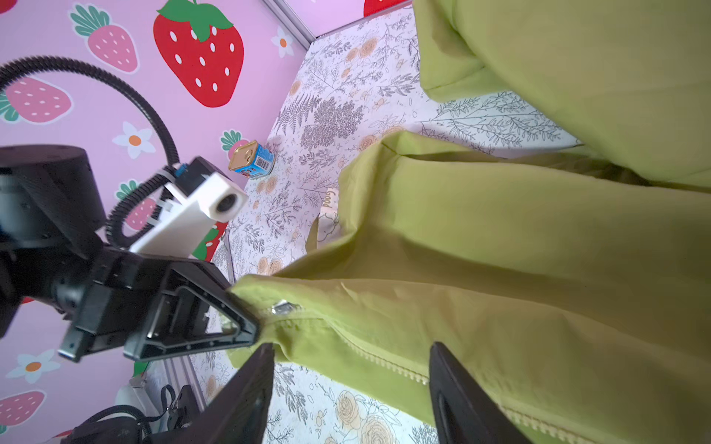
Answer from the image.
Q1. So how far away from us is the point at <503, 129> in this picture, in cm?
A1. Somewhere near 25.0 cm.

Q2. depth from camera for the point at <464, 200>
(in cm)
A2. Estimated at 22.0 cm.

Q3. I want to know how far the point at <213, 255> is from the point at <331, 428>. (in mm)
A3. Around 449 mm.

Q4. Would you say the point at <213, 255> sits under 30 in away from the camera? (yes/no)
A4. yes

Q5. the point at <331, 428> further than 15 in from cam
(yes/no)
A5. no

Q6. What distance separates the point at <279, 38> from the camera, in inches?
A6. 24.9 in.

